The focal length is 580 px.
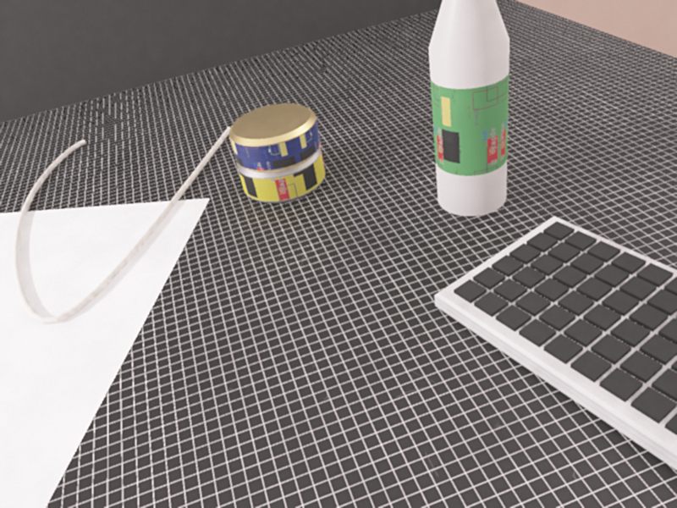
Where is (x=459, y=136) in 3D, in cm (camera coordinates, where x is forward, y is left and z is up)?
(46.2, -9.6, 9.3)

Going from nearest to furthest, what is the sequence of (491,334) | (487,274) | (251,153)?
(491,334) < (487,274) < (251,153)

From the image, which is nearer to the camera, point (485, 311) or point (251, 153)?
point (485, 311)

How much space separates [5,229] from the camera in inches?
24.15

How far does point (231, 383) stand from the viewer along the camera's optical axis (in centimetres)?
39.4

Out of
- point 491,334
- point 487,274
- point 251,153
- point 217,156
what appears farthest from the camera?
point 217,156

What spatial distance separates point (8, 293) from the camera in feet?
1.703

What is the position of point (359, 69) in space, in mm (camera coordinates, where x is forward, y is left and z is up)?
(830, -29, 263)

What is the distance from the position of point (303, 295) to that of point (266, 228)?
0.109m

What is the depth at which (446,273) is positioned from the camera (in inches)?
17.72

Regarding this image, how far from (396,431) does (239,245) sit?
0.246 metres

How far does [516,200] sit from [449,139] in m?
0.092

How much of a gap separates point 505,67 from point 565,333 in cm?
20.4

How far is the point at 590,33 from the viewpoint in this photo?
801 millimetres

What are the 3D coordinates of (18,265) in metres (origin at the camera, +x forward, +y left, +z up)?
(0.545, 0.298, -0.011)

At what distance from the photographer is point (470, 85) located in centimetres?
43.4

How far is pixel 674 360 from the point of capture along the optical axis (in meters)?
0.337

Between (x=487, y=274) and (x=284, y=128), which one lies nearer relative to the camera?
(x=487, y=274)

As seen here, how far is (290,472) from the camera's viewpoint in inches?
13.13

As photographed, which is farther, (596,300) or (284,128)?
(284,128)

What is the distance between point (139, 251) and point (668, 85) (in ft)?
1.916

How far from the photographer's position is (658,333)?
0.352 m

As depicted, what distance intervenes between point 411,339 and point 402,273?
0.073 metres
